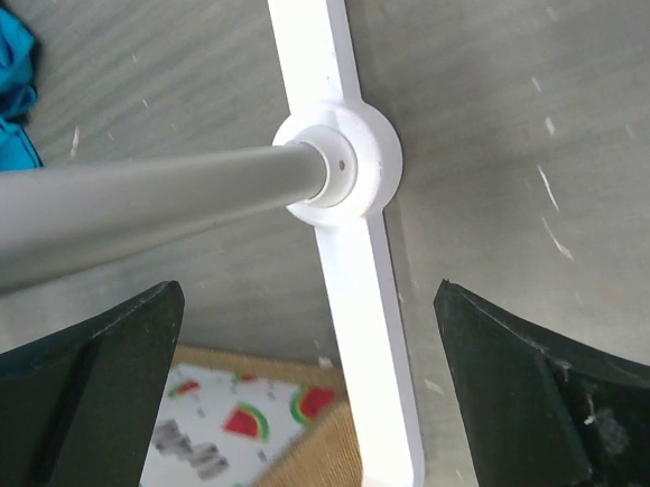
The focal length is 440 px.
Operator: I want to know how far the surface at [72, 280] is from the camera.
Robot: about 36.0 centimetres
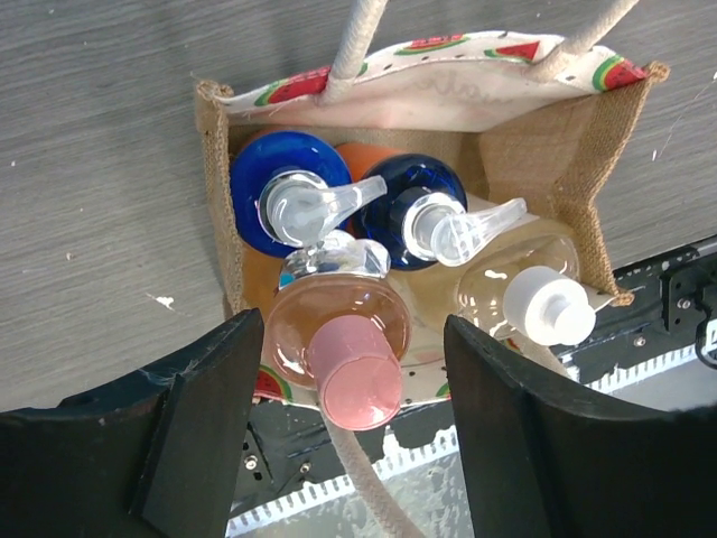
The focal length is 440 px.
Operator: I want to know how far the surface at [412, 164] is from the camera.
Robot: about 19.3 centimetres
